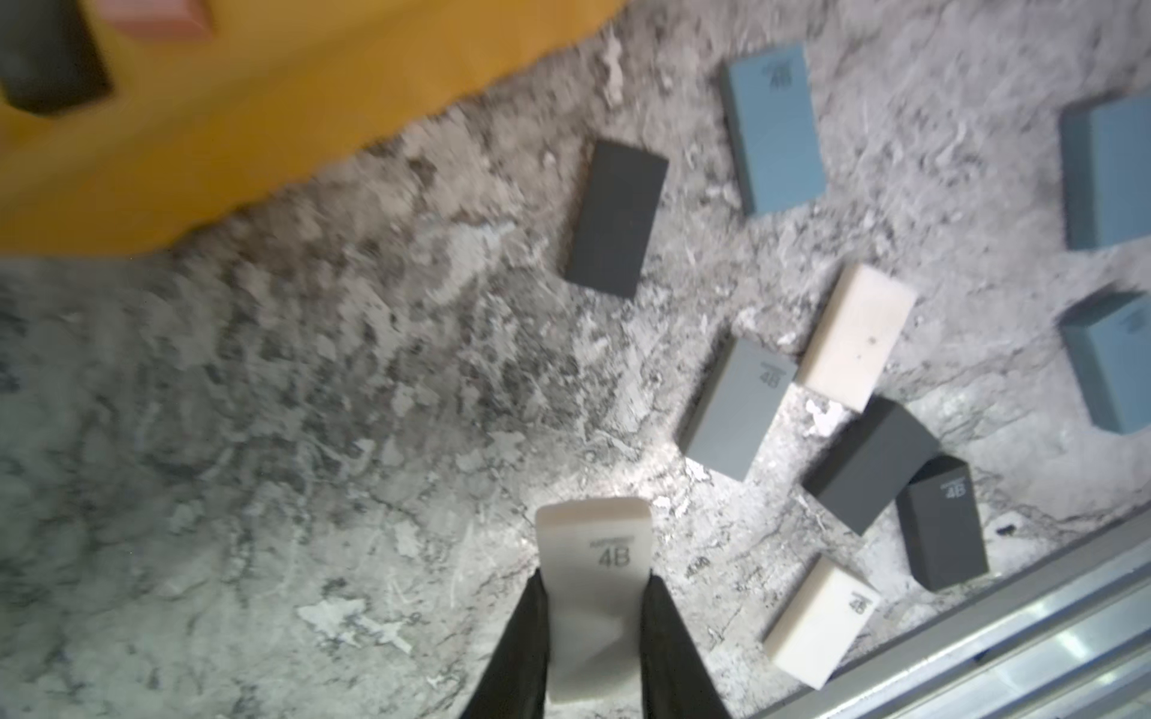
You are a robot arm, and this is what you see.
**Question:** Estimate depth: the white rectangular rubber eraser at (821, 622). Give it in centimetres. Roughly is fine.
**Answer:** about 15 centimetres

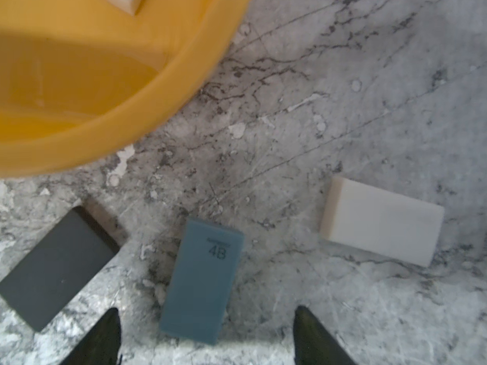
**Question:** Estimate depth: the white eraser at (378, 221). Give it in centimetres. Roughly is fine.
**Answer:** about 11 centimetres

